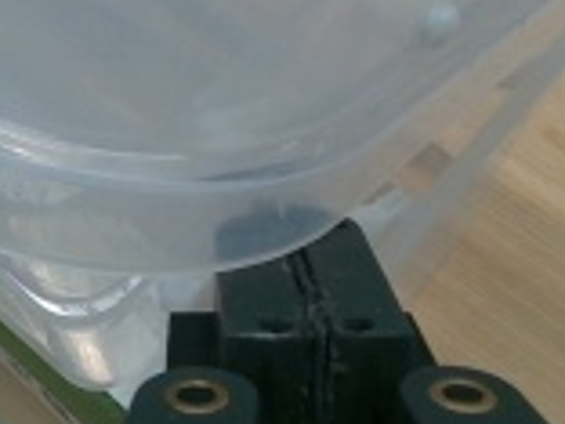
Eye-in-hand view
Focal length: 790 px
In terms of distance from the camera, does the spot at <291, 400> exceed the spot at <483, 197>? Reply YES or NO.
NO

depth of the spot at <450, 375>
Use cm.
It's roughly 7.7 cm from the lens.

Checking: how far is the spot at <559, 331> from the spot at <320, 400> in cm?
Just about 19.0 cm.

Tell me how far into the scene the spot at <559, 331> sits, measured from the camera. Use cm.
About 25.4 cm from the camera.

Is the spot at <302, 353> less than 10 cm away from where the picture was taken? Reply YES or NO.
YES

